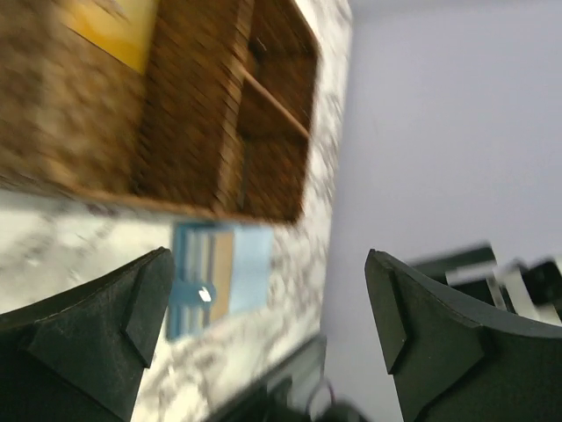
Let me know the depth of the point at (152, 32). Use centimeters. approx. 24.3 cm
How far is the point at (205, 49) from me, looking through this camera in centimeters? approx. 22.4 cm
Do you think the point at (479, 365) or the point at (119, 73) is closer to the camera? the point at (479, 365)
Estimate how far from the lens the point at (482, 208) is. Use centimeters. approx. 67.7 cm
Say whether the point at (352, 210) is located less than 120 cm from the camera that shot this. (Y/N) Y
